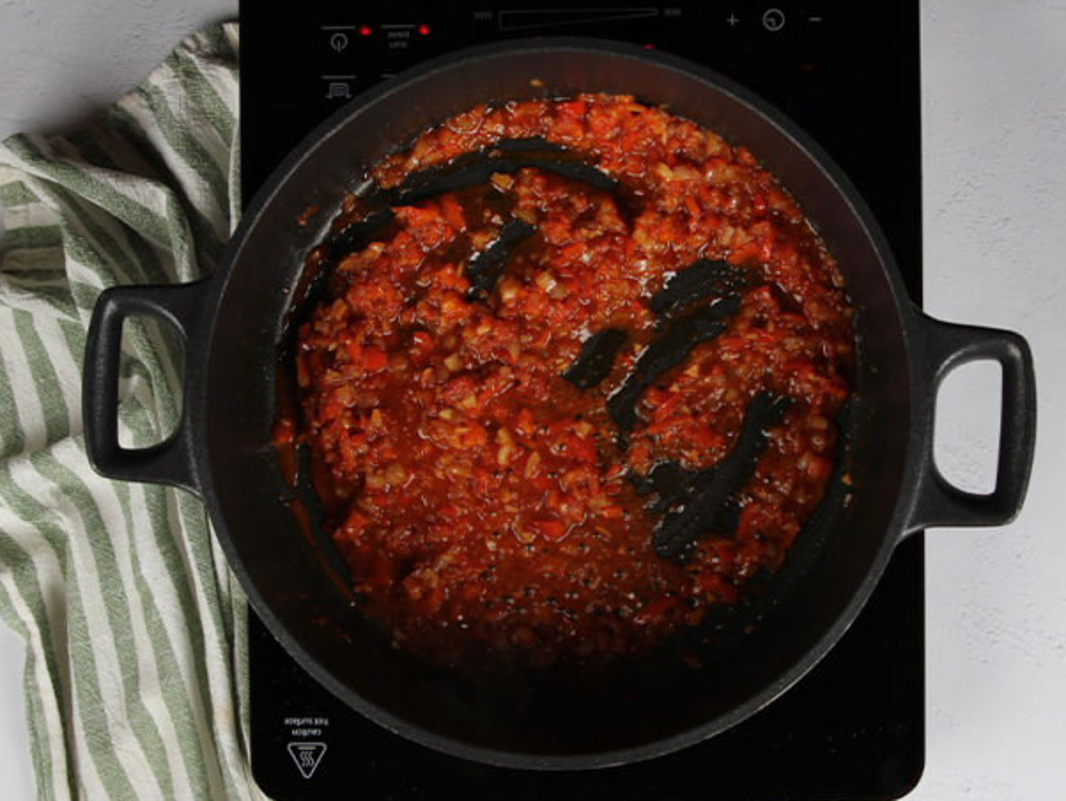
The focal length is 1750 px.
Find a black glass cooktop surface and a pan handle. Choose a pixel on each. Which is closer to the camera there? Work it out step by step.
Black glass cooktop surface: at (744, 38), depth ~ 71.1 cm
Pan handle: at (1010, 435), depth ~ 63.9 cm
Comparison: 63.9 < 71.1
Answer: pan handle
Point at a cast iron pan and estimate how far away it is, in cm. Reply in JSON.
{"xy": [714, 649], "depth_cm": 73.6}
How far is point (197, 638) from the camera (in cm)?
75.7
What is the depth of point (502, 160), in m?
0.737
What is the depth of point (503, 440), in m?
0.724
